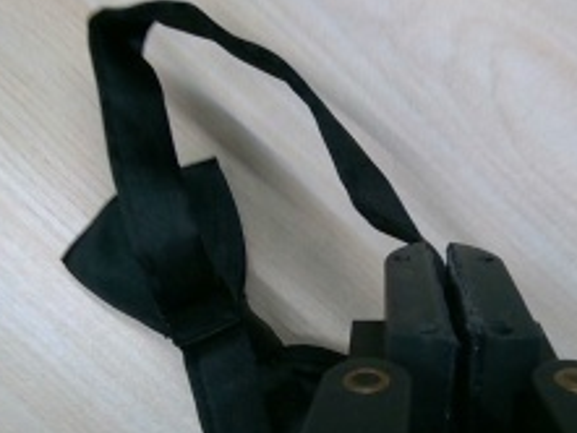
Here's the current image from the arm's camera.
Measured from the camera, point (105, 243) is 0.157 m away.
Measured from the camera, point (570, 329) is 0.148 m away.
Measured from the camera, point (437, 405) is 0.076 m away.
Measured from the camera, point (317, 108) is 0.164 m away.
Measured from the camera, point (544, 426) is 0.063 m away.
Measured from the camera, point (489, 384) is 0.074 m away.
